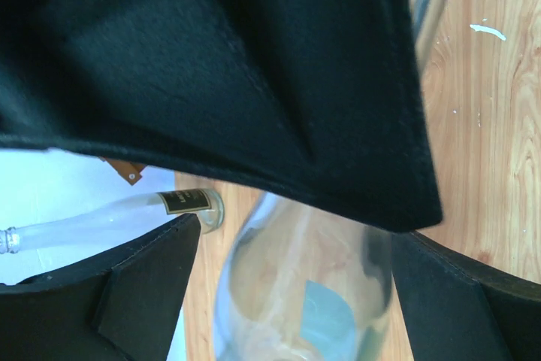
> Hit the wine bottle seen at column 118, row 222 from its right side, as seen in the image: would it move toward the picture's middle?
No.
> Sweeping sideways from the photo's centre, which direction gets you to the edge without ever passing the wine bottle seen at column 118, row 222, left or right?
Right.
